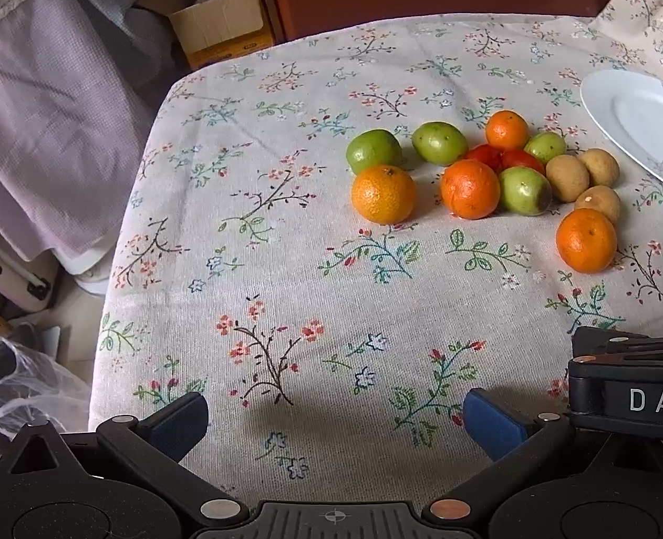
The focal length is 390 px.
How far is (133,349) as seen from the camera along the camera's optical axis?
0.187 metres

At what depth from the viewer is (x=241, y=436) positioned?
0.509 ft

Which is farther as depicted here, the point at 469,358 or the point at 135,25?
the point at 135,25

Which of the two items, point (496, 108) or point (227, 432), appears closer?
point (227, 432)

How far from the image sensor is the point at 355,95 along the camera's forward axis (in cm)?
30.4

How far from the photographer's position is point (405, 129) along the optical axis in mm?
264

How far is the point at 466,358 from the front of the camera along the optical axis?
0.161 metres

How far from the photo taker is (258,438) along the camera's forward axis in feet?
0.504

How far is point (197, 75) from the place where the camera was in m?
0.367

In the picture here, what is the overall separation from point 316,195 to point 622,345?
0.185 metres

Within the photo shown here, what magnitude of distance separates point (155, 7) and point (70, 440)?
23.32 inches

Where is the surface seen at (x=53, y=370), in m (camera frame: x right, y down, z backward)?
(-0.386, 0.131, -0.431)

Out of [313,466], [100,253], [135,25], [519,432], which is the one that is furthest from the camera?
[100,253]

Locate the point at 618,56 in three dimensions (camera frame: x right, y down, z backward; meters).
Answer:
(0.332, -0.260, -0.317)

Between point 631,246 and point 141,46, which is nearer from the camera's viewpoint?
point 631,246

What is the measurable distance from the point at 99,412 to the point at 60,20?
469 mm

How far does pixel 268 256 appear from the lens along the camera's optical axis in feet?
0.700

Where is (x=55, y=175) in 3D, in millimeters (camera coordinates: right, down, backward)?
(-395, -143, -450)

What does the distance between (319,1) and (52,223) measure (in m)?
0.461

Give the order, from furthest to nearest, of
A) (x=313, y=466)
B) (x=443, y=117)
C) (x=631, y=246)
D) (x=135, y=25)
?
(x=135, y=25)
(x=443, y=117)
(x=631, y=246)
(x=313, y=466)

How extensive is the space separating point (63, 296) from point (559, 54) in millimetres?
931

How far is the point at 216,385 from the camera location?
17.2 centimetres

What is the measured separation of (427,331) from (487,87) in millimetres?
234
